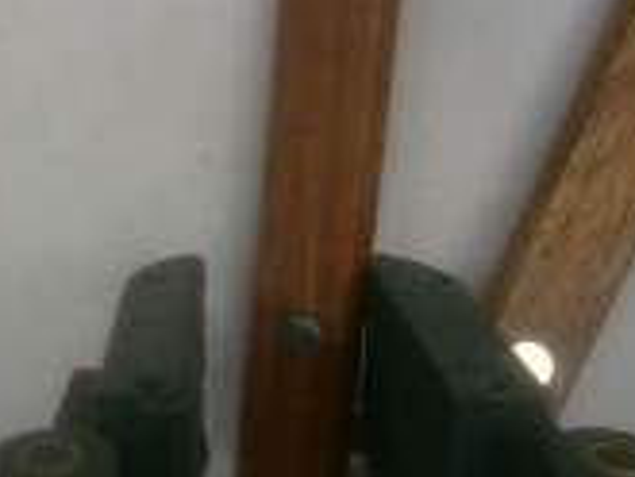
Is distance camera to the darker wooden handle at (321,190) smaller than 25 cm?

Yes.

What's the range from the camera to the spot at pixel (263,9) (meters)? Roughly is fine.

0.12 m from the camera.

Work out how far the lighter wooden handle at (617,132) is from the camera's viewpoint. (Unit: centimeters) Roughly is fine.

Its depth is about 11 cm.

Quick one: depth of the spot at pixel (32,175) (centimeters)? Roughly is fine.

Depth: 11 cm.

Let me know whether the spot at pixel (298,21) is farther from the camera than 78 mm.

Yes.

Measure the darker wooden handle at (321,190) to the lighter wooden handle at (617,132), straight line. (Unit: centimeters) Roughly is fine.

About 4 cm, straight-line.

